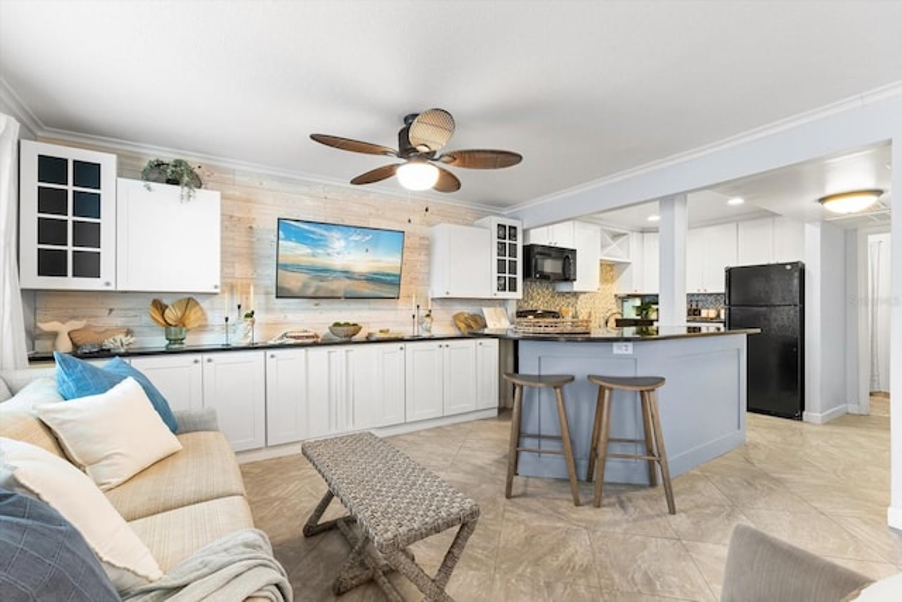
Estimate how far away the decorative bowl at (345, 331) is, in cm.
382.6
